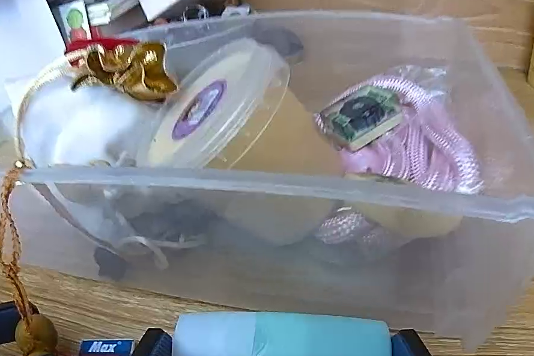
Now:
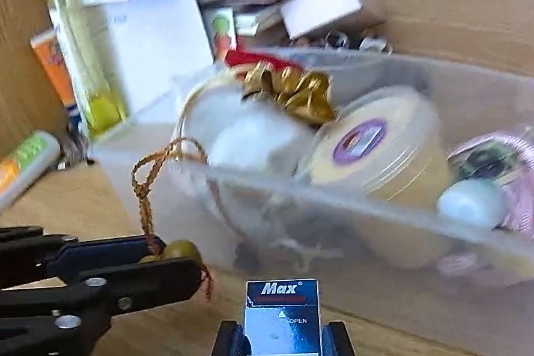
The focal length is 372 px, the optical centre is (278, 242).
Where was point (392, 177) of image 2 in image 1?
[230, 139]
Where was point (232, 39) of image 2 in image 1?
[86, 32]
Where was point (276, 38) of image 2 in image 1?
[133, 23]
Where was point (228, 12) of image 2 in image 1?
[80, 4]
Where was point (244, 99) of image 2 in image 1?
[75, 88]
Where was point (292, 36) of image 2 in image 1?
[150, 17]
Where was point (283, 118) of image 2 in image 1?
[120, 101]
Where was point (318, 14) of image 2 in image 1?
out of view
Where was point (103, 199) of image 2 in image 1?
out of view
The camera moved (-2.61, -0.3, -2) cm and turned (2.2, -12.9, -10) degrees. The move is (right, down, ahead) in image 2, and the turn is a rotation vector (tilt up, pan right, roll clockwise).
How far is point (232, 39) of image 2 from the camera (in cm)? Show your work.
Match in image 1: (86, 32)
Lens distortion: too large to triangulate
Depth by eye ~ 28.3 cm
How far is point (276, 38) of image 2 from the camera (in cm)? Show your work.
Match in image 1: (133, 23)
Lens distortion: too large to triangulate
Depth by eye ~ 29.7 cm
